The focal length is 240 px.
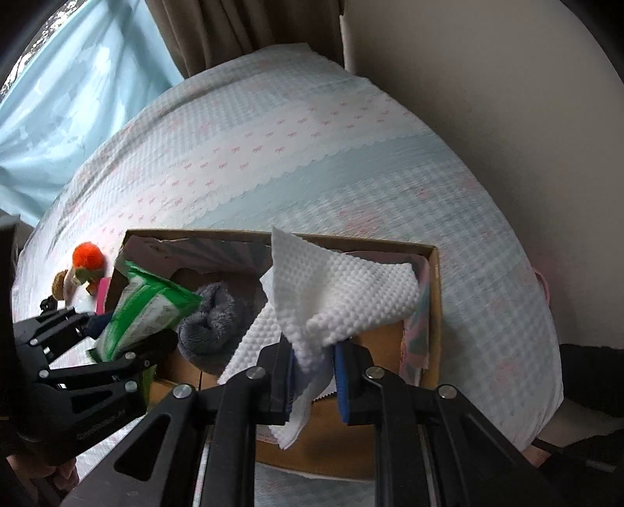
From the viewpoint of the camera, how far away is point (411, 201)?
0.904ft

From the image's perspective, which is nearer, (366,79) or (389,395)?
(389,395)

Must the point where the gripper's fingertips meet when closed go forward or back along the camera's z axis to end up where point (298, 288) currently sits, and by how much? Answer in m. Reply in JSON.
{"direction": "back", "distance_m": 0.021}

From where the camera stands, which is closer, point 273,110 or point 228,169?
point 228,169

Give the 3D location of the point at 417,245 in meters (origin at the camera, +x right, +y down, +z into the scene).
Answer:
(0.073, -0.014, 0.154)

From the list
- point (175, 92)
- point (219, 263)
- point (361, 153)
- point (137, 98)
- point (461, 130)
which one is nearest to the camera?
point (219, 263)

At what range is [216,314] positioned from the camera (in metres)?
0.194

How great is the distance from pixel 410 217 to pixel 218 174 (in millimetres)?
282

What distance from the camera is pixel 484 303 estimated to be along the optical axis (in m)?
0.221

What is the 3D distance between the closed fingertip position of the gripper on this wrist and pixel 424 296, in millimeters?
82

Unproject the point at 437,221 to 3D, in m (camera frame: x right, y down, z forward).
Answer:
(0.155, -0.055, 0.263)

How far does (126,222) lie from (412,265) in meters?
0.465

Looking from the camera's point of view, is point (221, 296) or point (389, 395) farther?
point (221, 296)

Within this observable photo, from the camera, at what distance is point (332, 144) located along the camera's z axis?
0.322 meters

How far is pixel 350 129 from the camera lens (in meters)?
0.330

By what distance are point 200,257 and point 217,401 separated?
19.0 cm

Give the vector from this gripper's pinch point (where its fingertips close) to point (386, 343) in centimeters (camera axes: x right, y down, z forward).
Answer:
(7.0, 3.6, 8.3)

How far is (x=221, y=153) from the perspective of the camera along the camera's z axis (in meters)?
0.351

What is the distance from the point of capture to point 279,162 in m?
0.323

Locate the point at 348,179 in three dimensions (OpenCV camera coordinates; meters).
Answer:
(0.049, -0.113, 0.298)

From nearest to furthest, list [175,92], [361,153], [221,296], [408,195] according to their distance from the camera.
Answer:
1. [221,296]
2. [408,195]
3. [361,153]
4. [175,92]

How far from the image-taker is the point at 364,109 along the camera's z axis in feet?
1.135

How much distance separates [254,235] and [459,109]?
455 millimetres

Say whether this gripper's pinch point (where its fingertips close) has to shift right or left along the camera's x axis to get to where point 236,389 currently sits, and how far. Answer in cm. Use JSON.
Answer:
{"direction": "left", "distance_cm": 2.4}

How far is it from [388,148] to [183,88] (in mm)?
526

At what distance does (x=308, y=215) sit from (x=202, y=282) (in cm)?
15.1

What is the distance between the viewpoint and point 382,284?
119mm
